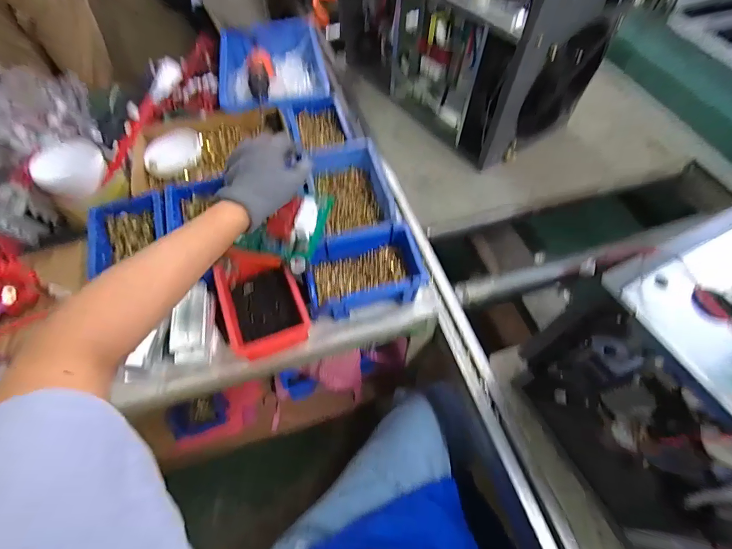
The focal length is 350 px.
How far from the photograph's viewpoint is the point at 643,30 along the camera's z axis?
42.21 inches

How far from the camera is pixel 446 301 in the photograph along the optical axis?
0.558m

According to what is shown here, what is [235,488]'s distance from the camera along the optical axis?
1040 millimetres

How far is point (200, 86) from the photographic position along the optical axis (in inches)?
31.49

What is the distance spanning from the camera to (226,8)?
3.389 feet

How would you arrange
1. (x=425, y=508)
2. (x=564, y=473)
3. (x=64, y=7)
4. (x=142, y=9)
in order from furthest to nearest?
(x=142, y=9) → (x=64, y=7) → (x=425, y=508) → (x=564, y=473)

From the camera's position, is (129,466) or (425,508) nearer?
(129,466)

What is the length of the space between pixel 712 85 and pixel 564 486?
121.7cm

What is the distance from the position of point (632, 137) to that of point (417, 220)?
1.670 ft

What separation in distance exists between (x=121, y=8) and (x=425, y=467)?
72.51 inches

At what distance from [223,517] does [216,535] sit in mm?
43

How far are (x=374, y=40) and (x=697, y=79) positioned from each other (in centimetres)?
95.6

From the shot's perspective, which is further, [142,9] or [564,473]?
[142,9]

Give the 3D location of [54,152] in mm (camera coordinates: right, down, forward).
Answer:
(-471, -185, 536)

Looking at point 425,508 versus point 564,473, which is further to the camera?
point 425,508

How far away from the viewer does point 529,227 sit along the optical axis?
5.020 feet

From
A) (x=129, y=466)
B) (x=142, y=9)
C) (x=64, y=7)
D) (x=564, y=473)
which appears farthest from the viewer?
(x=142, y=9)

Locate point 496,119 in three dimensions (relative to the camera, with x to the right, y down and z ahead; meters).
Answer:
(0.219, -0.261, 0.595)

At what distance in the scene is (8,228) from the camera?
20.96 inches

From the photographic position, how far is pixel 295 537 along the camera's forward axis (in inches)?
18.05

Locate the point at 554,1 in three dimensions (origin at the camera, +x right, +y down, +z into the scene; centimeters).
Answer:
(24.5, -35.5, 46.0)

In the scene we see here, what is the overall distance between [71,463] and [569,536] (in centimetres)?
47.8

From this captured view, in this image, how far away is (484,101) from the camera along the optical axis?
0.658 meters
